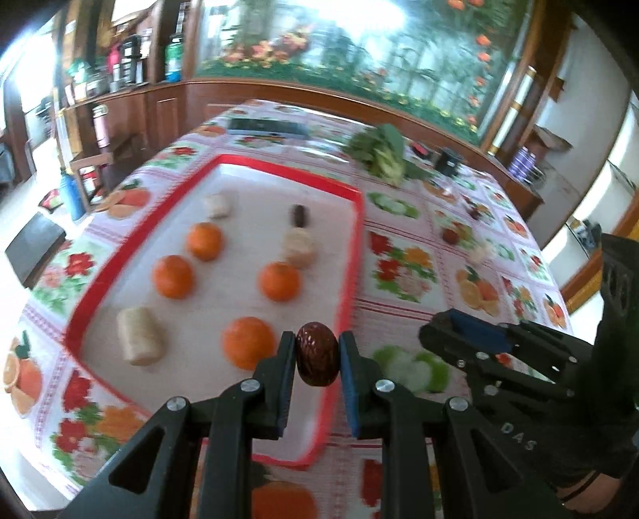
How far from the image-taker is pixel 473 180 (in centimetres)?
54.6

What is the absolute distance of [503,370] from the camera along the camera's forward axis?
9.0 cm

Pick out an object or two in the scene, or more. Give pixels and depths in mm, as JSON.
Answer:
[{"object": "date", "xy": [316, 353], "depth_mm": 106}, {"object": "red tray", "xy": [352, 256], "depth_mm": 229}]

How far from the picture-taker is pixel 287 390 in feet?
0.264

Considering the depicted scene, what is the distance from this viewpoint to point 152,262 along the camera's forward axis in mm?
194

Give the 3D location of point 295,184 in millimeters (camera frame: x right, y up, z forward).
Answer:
(-26, 117, 301)

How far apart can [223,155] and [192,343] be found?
9.64 inches

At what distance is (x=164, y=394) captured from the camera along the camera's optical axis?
0.133 meters

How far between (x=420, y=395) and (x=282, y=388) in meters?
0.155

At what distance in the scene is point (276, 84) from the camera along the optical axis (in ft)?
3.095

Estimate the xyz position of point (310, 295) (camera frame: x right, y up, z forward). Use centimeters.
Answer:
(-0.5, -1.8, 21.4)

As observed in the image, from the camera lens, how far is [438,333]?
0.444ft

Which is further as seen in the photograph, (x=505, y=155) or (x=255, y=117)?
(x=505, y=155)

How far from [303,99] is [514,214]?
1.069 metres

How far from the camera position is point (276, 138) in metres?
0.412

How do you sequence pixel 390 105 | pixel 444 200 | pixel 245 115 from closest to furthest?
1. pixel 444 200
2. pixel 245 115
3. pixel 390 105

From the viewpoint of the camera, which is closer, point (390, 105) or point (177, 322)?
point (177, 322)

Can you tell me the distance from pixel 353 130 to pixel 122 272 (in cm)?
56.7
